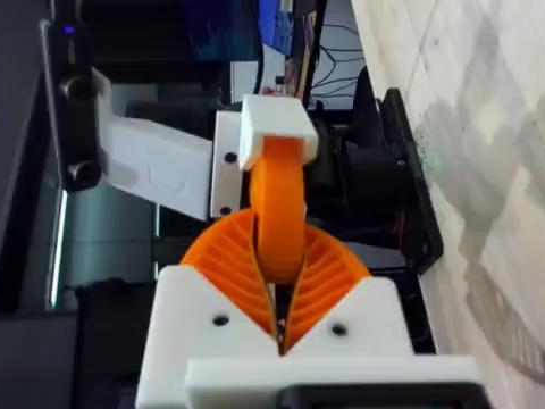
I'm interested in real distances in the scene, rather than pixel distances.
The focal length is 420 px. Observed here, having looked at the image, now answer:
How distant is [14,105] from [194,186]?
1.800 meters

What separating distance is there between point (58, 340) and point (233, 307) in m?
1.400

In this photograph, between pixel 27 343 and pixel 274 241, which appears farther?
pixel 27 343

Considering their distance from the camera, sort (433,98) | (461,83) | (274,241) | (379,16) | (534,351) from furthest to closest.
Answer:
(379,16), (433,98), (461,83), (534,351), (274,241)

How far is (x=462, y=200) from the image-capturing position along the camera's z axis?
334 mm

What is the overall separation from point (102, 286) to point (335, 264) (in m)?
1.258

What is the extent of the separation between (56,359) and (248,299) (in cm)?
139.4

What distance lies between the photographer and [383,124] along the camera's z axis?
478mm

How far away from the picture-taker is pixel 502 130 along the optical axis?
10.98 inches

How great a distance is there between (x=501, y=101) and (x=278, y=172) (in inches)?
7.47

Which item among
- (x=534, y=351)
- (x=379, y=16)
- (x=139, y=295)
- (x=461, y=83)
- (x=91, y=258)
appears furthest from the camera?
(x=91, y=258)

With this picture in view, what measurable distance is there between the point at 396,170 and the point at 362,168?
37mm

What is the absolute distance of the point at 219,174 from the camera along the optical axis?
0.885 ft

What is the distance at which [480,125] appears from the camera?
0.305 meters

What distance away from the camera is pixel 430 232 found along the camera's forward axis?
1.218 feet

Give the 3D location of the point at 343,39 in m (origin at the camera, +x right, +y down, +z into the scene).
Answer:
(0.268, -0.624, 1.552)

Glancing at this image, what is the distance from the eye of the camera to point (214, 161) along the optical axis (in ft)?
0.879

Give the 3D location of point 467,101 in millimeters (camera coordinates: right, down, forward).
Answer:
(152, -81, 321)

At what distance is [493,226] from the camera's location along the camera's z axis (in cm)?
29.5

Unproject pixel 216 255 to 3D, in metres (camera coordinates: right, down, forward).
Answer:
(-0.023, 0.020, 0.168)

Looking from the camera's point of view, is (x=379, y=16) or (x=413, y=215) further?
(x=379, y=16)

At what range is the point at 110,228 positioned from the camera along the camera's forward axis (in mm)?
2586

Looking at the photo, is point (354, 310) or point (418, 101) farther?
point (418, 101)
